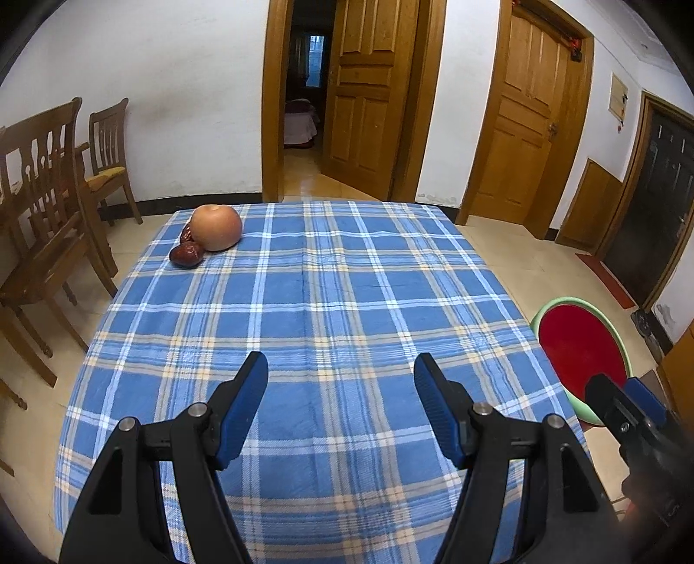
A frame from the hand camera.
real distance the surface at (169,368) to the surface at (197,202) ... 1.71 metres
measured depth of the surface at (315,184) ... 2.10 metres
the surface at (184,129) behind the surface at (452,346) (depth) ... 0.94 metres
the surface at (169,368) distance from lens ... 0.21 metres
nearest to cam (the surface at (528,284)|the surface at (197,202)) ... the surface at (528,284)
the surface at (165,216) camera depth ... 1.56 metres
